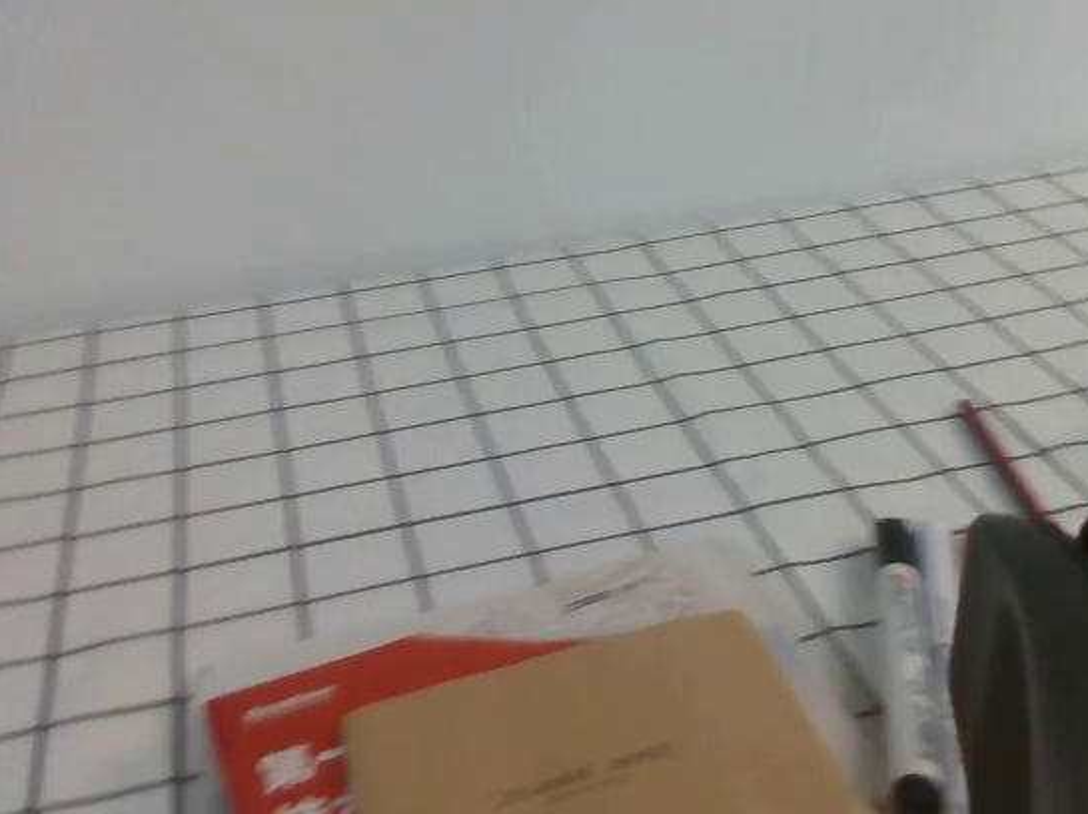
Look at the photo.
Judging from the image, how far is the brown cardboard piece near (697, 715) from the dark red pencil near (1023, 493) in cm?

21.3

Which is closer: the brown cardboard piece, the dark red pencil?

brown cardboard piece

